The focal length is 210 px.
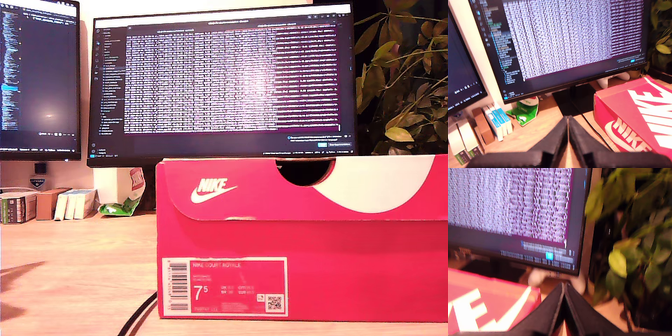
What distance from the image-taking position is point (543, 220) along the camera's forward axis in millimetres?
430

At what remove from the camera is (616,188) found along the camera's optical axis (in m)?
0.429

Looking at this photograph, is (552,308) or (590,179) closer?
(552,308)

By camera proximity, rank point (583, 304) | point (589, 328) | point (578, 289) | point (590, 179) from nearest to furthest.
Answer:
point (589, 328), point (583, 304), point (590, 179), point (578, 289)

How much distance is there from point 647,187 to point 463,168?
382 mm

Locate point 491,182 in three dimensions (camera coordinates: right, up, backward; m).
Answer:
(-0.140, 0.142, -0.432)

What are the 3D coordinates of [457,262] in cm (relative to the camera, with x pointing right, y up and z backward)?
(-32.1, -3.4, -67.7)

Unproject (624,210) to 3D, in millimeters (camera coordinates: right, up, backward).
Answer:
(144, 93, -475)

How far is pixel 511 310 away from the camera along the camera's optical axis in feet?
1.175

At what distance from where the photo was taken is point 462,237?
505 millimetres

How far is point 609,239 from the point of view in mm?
510

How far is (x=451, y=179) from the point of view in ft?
1.501

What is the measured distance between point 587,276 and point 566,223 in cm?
22.2

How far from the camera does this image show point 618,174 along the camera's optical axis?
399 mm

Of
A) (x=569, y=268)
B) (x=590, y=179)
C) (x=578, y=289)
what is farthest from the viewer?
(x=578, y=289)

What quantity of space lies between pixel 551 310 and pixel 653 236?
32.5 cm

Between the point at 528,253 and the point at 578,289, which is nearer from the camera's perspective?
the point at 528,253

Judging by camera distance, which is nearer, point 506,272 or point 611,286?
point 611,286

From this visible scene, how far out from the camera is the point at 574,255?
1.440 ft

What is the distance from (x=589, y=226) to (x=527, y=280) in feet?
0.903

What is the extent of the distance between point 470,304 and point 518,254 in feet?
0.497

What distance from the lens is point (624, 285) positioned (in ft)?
1.405

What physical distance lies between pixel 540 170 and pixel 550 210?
7.9cm
